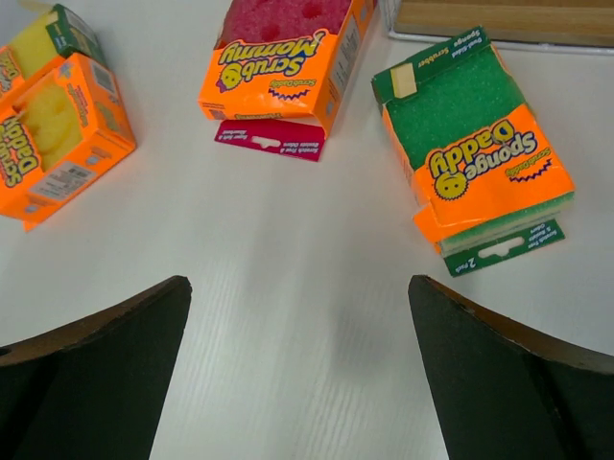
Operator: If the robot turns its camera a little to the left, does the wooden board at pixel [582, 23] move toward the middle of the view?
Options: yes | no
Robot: no
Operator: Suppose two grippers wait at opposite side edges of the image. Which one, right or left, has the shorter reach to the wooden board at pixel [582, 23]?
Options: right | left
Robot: right
